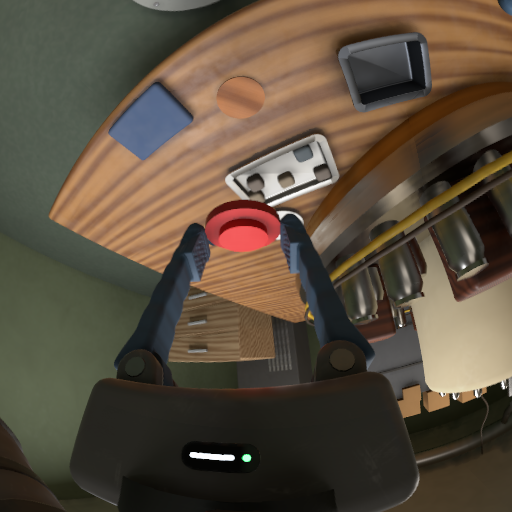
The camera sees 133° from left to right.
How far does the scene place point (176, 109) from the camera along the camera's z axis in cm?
28.6

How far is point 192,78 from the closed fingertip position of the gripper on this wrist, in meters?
0.291

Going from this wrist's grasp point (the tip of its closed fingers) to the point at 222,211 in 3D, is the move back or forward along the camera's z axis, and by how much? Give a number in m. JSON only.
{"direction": "back", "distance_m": 0.028}

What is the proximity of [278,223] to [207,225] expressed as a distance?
0.053 meters

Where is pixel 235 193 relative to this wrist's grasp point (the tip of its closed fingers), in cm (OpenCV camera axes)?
(-3.9, -13.4, 33.4)

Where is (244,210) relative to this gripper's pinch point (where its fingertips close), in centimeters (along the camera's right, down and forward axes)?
(0.2, -1.6, -2.8)

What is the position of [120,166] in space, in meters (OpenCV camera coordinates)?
(-0.293, -0.194, 0.387)

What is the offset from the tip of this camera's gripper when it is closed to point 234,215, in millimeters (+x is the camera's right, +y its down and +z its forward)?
(-5, -13, -24)

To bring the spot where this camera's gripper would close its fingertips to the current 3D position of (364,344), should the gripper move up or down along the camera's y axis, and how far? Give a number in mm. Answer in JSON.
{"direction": "down", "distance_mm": 49}

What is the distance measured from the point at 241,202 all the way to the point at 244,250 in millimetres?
48

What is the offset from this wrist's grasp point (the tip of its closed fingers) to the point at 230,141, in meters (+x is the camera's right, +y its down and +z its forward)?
(-0.039, -0.204, 0.204)

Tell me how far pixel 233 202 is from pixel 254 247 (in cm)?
4.6

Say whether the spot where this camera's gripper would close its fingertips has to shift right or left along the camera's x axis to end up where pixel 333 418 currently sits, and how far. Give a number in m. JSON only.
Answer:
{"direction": "right", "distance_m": 0.029}

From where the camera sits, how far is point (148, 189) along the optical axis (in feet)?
1.514

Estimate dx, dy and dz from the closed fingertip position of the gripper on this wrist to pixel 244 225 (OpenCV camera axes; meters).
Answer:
(0.002, -0.006, -0.024)

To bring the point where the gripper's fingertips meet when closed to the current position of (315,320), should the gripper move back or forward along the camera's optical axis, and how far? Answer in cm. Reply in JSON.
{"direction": "back", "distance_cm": 7.3}

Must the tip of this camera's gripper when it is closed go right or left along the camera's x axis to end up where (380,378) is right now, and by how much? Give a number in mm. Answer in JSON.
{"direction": "right", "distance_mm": 45}

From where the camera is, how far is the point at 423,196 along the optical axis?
1.114ft

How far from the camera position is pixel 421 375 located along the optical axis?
1794 mm

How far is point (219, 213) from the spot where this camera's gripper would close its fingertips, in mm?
34
